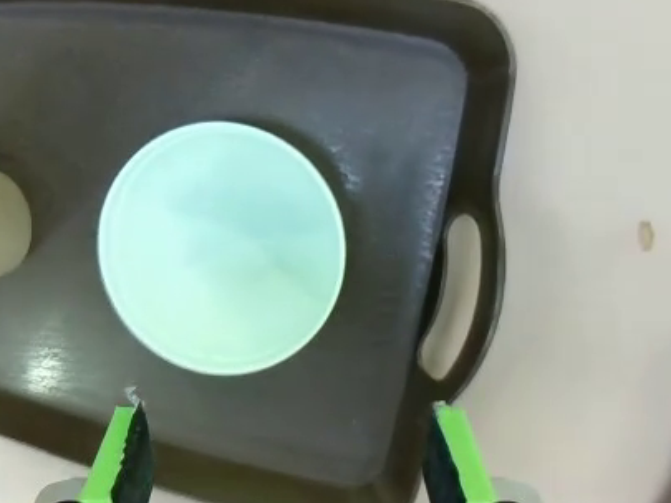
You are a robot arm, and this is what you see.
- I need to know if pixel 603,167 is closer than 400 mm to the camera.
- Yes.
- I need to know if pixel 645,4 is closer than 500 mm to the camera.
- Yes.
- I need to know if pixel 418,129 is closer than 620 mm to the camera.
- Yes.
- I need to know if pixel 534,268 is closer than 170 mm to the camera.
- No.
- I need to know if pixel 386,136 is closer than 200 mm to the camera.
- No.
